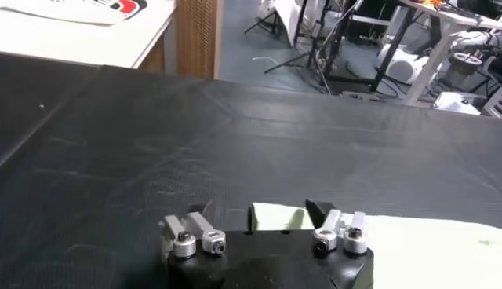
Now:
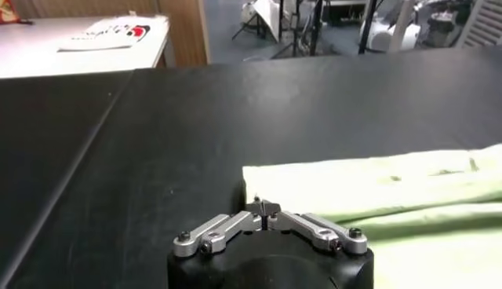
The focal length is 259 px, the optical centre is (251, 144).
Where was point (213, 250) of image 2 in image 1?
moved
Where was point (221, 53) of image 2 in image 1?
[230, 46]
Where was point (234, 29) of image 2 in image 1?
[247, 23]
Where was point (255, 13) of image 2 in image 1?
[273, 11]
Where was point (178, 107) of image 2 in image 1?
[151, 161]
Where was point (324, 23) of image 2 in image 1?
[343, 37]
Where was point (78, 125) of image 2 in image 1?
out of view
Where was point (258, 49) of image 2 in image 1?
[270, 50]
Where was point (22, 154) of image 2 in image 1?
out of view
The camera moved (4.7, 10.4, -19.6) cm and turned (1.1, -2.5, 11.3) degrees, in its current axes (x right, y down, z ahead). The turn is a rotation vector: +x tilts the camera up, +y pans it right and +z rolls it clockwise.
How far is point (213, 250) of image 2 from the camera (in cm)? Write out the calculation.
In image 1: it moved, so can't triangulate
Depth: about 15.4 cm
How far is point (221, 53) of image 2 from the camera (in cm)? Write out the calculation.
In image 1: (230, 46)
Lens distortion: small
With the camera's turn undone = (230, 46) rotated by (-1.1, 2.5, -11.3) degrees = (223, 57)
Shift in y = 57 - 53 = 4 px, too small to triangulate
Depth: about 287.8 cm
